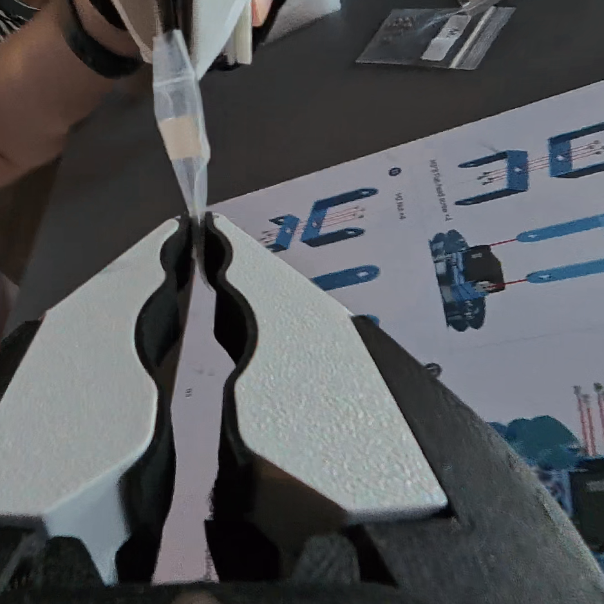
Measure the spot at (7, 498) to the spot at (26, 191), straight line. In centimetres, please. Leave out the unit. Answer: 307.4
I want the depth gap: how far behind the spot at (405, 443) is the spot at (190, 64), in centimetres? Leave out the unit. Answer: 5.4
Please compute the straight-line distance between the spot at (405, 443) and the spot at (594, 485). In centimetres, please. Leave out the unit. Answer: 8.4
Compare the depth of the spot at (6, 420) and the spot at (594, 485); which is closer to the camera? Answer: spot at (6, 420)
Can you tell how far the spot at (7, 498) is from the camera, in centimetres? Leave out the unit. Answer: 6.1
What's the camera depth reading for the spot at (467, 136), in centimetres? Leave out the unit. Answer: 22.6
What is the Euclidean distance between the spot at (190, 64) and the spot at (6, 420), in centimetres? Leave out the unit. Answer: 10.4
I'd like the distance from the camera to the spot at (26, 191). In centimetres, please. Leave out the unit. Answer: 263.9
